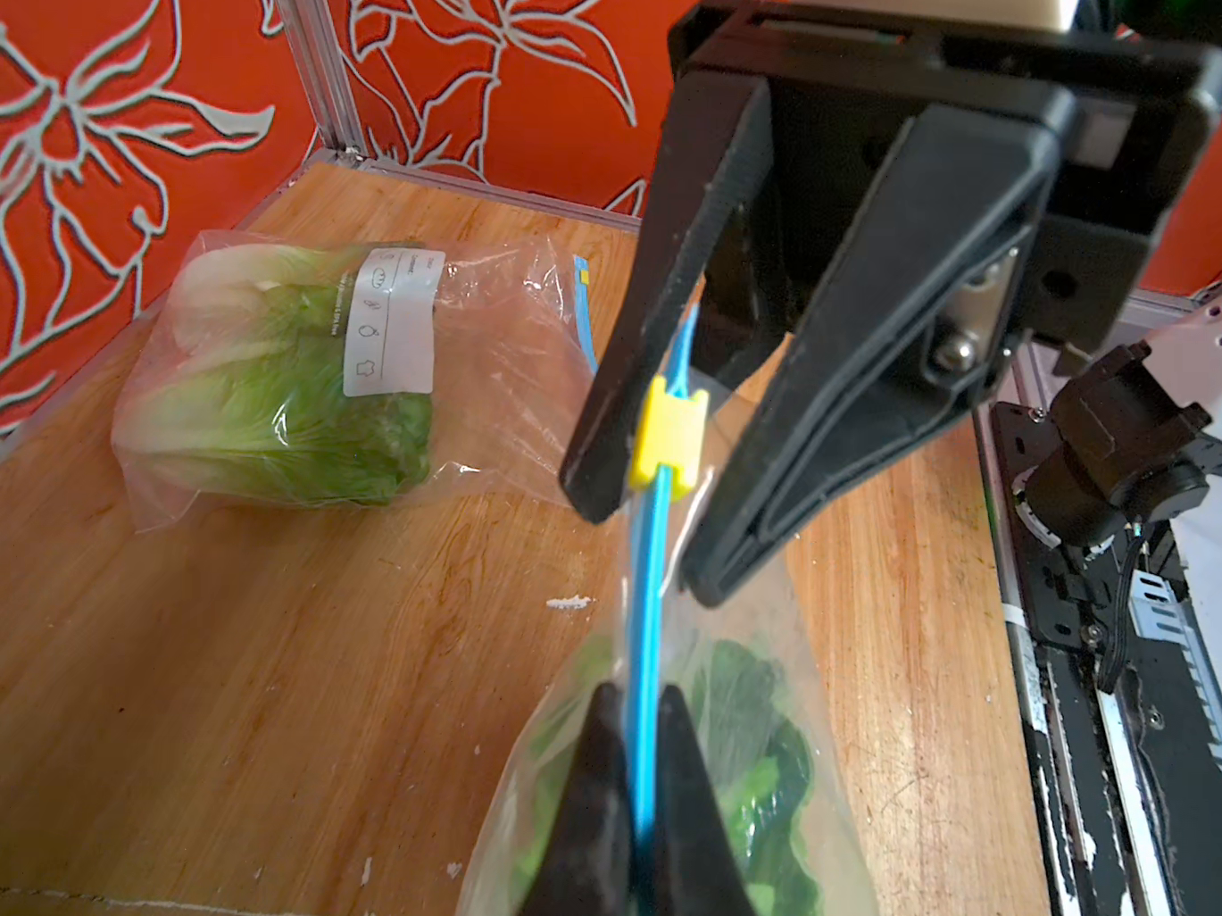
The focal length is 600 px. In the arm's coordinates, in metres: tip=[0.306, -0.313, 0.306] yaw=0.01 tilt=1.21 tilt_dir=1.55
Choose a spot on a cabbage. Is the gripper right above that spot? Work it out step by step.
Cabbage: at (249, 424)
Going straight down, the gripper lands at: (649, 714)
Gap right in the picture ≈ -0.227 m
Gap up in the picture ≈ 0.195 m
Picture right, in the arm's axes = (cos(yaw), sin(yaw)) = (cos(0.01), sin(0.01)) = (1.000, 0.010)
Picture up, in the arm's axes = (-sin(yaw), cos(yaw)) = (-0.010, 1.000)
Move = gap right * picture right + gap up * picture up = -0.227 * (1.000, 0.010) + 0.195 * (-0.010, 1.000) = (-0.229, 0.193) m
Goal = tip + move = (0.306, -0.313) + (-0.229, 0.193) = (0.077, -0.120) m
Length of the move = sqrt((-0.229)^2 + 0.193^2) = 0.299 m
Lined up (within 0.02 m)? 0.299 >= 0.02, so no
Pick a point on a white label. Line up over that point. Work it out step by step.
White label: at (392, 353)
Going straight down, the gripper lands at: (649, 714)
Gap right in the picture ≈ -0.153 m
Gap up in the picture ≈ 0.242 m
Picture right, in the arm's axes = (cos(yaw), sin(yaw)) = (cos(0.01), sin(0.01)) = (1.000, 0.010)
Picture up, in the arm's axes = (-sin(yaw), cos(yaw)) = (-0.010, 1.000)
Move = gap right * picture right + gap up * picture up = -0.153 * (1.000, 0.010) + 0.242 * (-0.010, 1.000) = (-0.155, 0.240) m
Goal = tip + move = (0.306, -0.313) + (-0.155, 0.240) = (0.151, -0.073) m
Length of the move = sqrt((-0.155)^2 + 0.240^2) = 0.286 m
Lined up already (within 0.02 m)? 0.286 >= 0.02, so no
